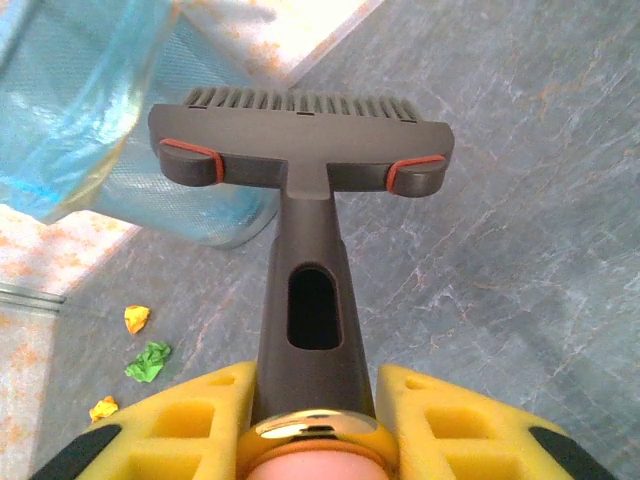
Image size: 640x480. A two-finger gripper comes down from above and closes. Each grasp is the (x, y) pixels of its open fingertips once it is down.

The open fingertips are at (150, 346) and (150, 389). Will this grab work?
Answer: Yes

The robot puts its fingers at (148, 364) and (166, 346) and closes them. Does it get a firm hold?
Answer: No

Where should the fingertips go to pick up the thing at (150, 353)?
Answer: [[141, 394], [165, 330]]

